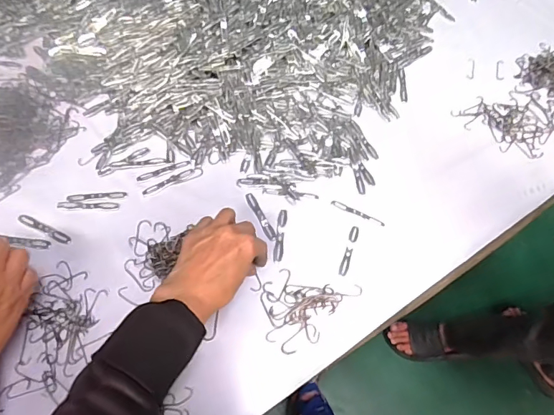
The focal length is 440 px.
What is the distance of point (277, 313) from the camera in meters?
0.471

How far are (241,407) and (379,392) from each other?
0.850m

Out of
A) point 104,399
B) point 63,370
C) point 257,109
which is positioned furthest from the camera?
point 257,109

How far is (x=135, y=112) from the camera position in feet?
1.926

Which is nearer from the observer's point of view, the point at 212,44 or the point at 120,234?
the point at 120,234

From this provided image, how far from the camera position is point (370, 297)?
48.9 centimetres

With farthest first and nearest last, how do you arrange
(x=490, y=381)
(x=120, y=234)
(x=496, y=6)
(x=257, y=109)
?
(x=490, y=381) → (x=496, y=6) → (x=257, y=109) → (x=120, y=234)

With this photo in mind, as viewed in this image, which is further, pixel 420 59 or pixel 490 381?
pixel 490 381

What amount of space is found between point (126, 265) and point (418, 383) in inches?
38.38

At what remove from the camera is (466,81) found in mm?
688

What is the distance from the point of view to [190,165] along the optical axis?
0.558 metres

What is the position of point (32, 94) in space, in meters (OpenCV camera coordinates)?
(-0.335, -0.154, 0.591)

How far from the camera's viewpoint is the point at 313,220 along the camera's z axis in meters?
0.537

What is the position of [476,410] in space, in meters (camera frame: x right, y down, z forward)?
(0.523, 0.537, 1.167)

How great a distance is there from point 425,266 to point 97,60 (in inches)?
20.12

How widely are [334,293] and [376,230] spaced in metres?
0.100

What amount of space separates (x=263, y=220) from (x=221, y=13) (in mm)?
305

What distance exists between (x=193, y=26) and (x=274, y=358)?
0.449 m

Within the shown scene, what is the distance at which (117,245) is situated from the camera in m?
0.493

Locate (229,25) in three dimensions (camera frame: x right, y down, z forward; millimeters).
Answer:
(-67, -254, 615)

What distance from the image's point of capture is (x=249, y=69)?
623mm

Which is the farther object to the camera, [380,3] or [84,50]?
[380,3]

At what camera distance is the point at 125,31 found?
0.616m
